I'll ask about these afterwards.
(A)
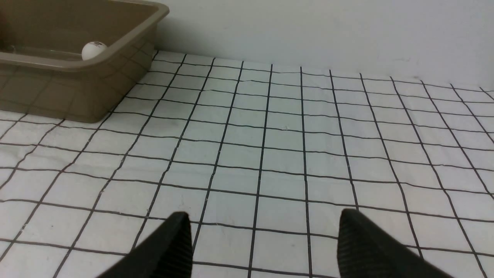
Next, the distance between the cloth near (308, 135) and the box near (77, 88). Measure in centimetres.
26.6 centimetres
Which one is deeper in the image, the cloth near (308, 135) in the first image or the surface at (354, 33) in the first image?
the surface at (354, 33) in the first image
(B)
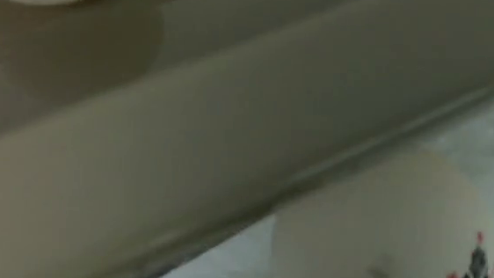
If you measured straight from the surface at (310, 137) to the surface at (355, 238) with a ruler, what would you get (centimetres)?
8.0 centimetres
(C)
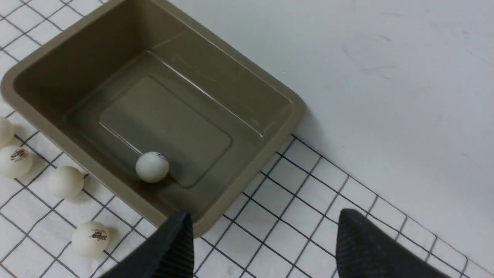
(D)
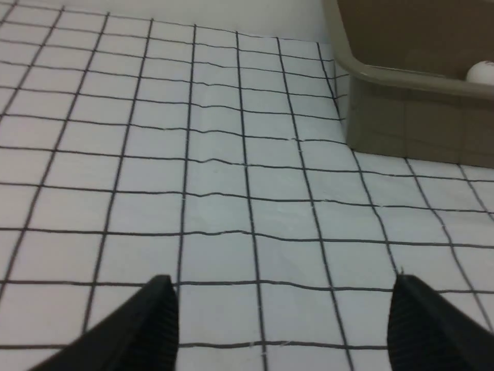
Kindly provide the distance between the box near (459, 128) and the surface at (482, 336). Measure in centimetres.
33.0 centimetres
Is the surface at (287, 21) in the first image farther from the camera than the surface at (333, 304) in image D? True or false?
true
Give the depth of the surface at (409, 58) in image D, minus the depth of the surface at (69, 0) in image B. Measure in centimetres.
36.0 centimetres
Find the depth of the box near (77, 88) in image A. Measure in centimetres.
37.2 centimetres
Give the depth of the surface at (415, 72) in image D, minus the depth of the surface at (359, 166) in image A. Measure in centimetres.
13.9 centimetres
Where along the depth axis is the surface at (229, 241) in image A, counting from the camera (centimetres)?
29.7 centimetres
